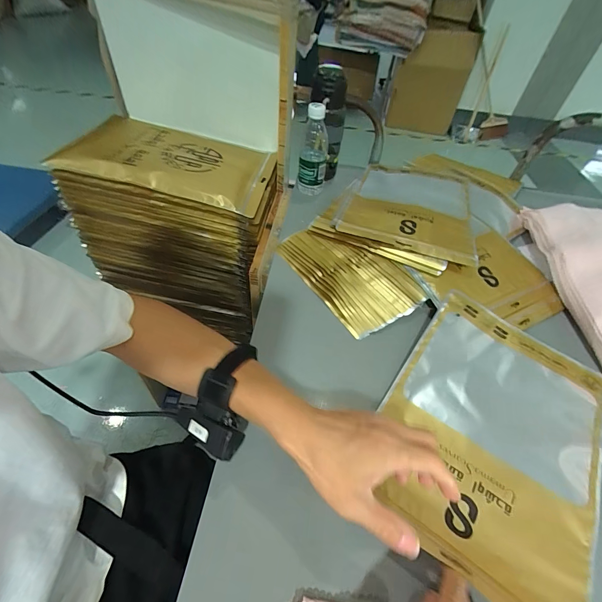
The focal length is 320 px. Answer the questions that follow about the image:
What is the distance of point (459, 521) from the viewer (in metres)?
0.333

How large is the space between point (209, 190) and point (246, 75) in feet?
0.801

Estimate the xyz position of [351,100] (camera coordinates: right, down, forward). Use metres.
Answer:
(0.117, -0.469, 0.748)

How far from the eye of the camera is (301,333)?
62.3cm

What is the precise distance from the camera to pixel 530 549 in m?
0.323

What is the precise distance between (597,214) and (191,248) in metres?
0.784

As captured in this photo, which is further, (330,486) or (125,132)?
(125,132)

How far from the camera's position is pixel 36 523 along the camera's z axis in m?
0.284

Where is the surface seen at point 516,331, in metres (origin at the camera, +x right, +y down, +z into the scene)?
(0.336, 0.047, 0.497)

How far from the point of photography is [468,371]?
450 millimetres

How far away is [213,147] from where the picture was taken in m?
0.643

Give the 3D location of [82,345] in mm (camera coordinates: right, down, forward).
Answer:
(-194, 39, 286)

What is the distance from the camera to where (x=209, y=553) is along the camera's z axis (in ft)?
1.003

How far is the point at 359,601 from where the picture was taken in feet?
0.952

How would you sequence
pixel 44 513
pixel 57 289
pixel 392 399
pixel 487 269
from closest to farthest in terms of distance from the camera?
pixel 57 289
pixel 44 513
pixel 392 399
pixel 487 269

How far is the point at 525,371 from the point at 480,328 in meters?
0.081

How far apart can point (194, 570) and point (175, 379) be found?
0.569 ft

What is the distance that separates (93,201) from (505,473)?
0.741 m

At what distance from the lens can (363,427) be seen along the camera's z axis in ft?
0.955

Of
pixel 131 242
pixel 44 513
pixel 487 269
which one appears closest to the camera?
pixel 44 513

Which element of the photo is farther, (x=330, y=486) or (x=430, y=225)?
(x=430, y=225)

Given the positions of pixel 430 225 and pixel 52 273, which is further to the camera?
pixel 430 225

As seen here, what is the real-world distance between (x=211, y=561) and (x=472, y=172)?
0.896m
